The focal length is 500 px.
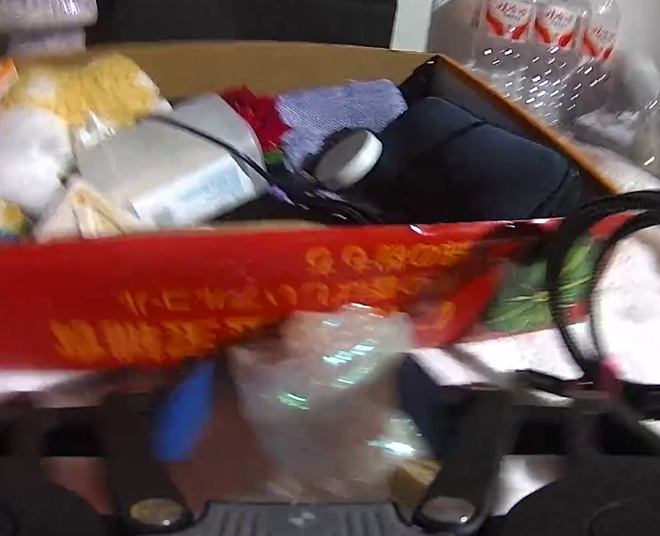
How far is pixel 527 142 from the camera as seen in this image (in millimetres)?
209

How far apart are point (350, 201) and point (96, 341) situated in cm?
14.6

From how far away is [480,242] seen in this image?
0.171 metres

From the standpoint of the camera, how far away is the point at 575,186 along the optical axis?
7.52 inches

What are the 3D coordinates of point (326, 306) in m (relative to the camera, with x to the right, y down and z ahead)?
(-0.001, 0.013, 0.174)

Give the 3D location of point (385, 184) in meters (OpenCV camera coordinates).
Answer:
(0.028, -0.042, 0.251)

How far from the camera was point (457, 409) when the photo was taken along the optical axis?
9.3 centimetres

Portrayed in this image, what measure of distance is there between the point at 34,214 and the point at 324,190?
0.151m

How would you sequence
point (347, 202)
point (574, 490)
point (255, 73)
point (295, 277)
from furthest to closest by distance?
point (255, 73) > point (347, 202) > point (295, 277) > point (574, 490)

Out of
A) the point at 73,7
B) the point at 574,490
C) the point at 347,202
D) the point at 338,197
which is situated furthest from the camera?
the point at 73,7

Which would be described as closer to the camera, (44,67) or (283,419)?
(283,419)

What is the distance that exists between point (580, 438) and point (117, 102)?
27.7cm

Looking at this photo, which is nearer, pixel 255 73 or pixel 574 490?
pixel 574 490

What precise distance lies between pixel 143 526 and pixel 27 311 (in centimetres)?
12.4

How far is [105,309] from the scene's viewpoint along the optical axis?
0.509 feet

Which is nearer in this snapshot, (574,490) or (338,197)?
(574,490)

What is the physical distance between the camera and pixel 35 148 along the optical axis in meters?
0.218

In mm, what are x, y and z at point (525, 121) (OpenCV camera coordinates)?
(111, -81, 258)

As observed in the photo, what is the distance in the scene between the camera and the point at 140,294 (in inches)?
6.04

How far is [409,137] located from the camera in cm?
25.8

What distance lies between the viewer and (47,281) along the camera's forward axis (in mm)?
142

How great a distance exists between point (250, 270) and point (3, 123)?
18.6 cm

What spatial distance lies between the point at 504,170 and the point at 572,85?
0.431 metres
